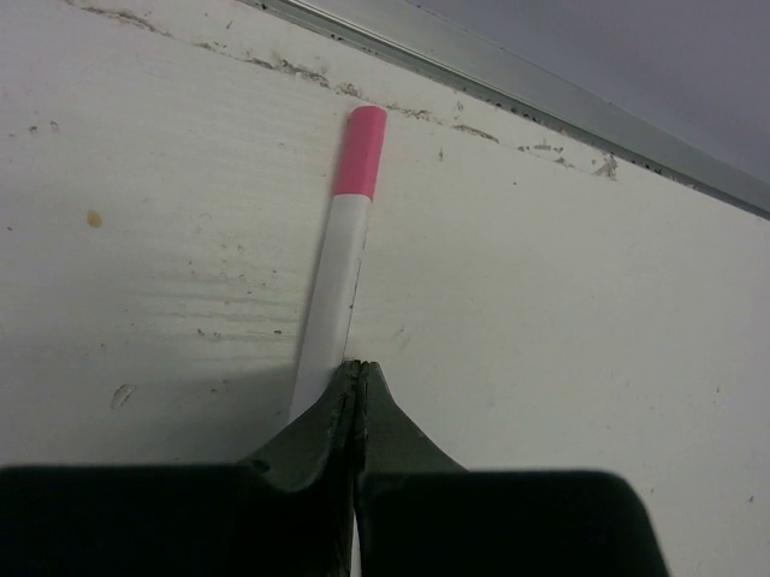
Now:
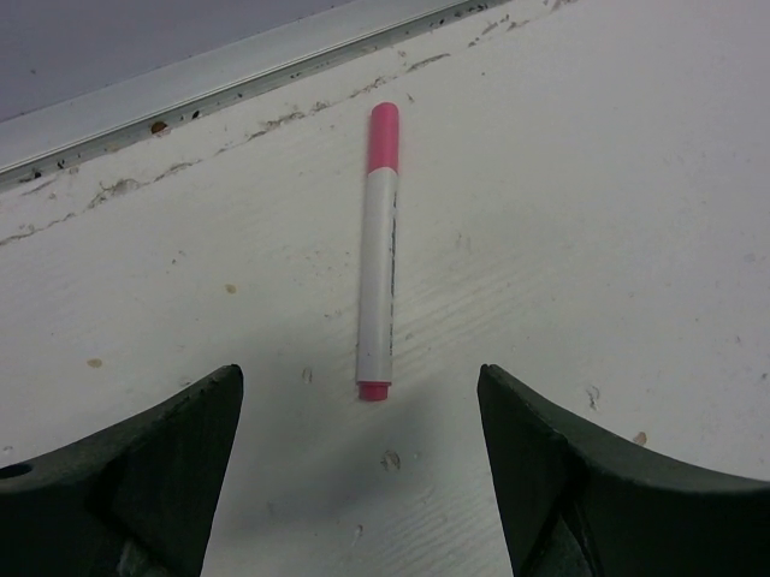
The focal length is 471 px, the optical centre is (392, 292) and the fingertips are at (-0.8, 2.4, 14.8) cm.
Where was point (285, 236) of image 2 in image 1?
[213, 202]
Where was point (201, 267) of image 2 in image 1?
[67, 162]
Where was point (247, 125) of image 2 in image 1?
[256, 43]
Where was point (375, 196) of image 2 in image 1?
[345, 224]
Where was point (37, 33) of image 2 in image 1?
out of view
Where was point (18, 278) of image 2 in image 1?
out of view
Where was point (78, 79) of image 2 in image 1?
out of view
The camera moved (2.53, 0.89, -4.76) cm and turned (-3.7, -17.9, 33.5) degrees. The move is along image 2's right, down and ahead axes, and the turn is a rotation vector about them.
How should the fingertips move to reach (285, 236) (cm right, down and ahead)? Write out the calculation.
Same point in image 1: (213, 202)
Lens distortion: small
Without the rotation = (213, 202) rotated by (3.7, 17.9, -33.5) degrees = (333, 246)
Shift in x = 333 - 285 = 48 px
Pixels from centre = 333 - 392 = -59 px
Depth = (focal length × move right - pixels from centre × move ahead) / shift = (471 × 2.53 - (-59) × (-4.76)) / 48 = (1191.63 - 280.84) / 48 = 910.79 / 48 = 19.0 cm
Right of the camera = (x - centre x) × depth / focal length = (285 - 392) × 19.0 / 471 = -4.3 cm
Down from the camera = (y - centre y) × depth / focal length = (236 - 292) × 19.0 / 471 = -2.3 cm
Offset = (right, down, depth) - fingertips = (-4.3, -2.3, 19.0) - (-0.8, 2.4, 14.8) = (-3.5, -4.7, 4.2) cm
Between the fingers? no
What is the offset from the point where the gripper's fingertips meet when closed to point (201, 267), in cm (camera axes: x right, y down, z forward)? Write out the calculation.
Same point in image 1: (67, 162)
Lens distortion: small
Without the rotation = (67, 162) rotated by (3.7, 17.9, -33.5) degrees = (221, 288)
Shift in y = 288 - 267 = 21 px
Pixels from centre = 288 - 292 = -4 px
Depth = (focal length × move down - pixels from centre × move ahead) / shift = (471 × 0.89 - (-4) × (-4.76)) / 21 = (419.19 - 19.04) / 21 = 400.15 / 21 = 19.1 cm
Right of the camera = (x - centre x) × depth / focal length = (201 - 392) × 19.1 / 471 = -7.7 cm
Down from the camera = (y - centre y) × depth / focal length = (267 - 292) × 19.1 / 471 = -1.0 cm
Offset = (right, down, depth) - fingertips = (-7.7, -1.0, 19.1) - (-0.8, 2.4, 14.8) = (-6.9, -3.4, 4.3) cm
Between the fingers? no
